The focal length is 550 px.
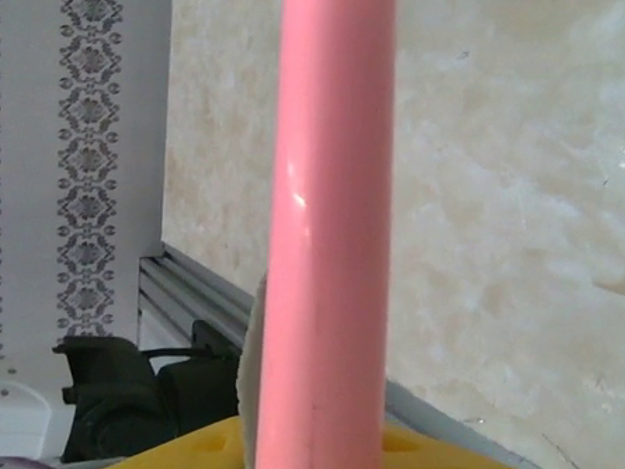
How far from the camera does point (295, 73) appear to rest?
0.061m

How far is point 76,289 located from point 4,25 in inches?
12.58

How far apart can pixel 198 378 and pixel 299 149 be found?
396 mm

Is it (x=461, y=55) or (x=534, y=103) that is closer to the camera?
(x=534, y=103)

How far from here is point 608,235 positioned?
209mm

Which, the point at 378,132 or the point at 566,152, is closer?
the point at 378,132

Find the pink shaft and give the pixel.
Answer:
[332,204]

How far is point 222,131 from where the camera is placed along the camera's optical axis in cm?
50.1

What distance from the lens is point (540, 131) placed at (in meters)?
0.232

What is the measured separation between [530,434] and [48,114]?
61.0 centimetres

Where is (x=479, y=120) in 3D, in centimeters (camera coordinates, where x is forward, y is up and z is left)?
(25.8, 5.3, -7.7)

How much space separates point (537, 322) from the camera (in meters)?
0.235

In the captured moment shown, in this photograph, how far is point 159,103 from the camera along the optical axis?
2.307 ft

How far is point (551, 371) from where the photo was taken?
0.230 meters

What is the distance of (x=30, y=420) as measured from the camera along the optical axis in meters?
0.343

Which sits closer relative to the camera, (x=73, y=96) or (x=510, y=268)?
(x=510, y=268)

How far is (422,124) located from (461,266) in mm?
77

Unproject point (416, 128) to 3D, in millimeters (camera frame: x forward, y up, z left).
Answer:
(293, 56, -54)
